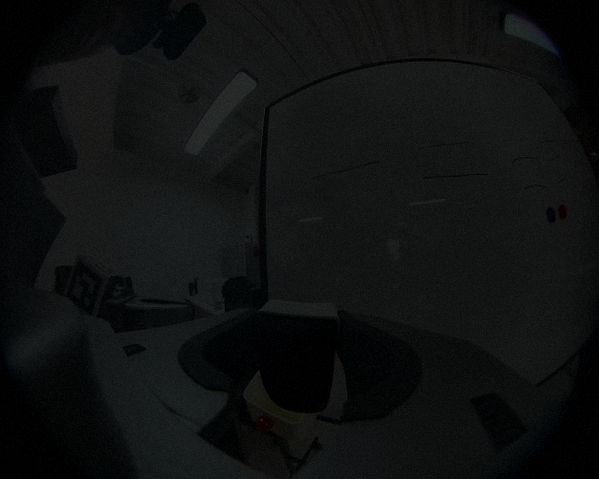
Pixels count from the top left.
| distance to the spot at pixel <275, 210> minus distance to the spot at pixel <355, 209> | 3 inches |
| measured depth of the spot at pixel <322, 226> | 10 inches |
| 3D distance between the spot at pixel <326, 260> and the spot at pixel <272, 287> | 5 inches |
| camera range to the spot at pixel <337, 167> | 10 inches |
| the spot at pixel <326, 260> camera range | 10 inches |
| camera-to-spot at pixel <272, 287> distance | 11 inches |
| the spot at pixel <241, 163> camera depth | 94 inches |
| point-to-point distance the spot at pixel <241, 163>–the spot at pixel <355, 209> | 112 inches |
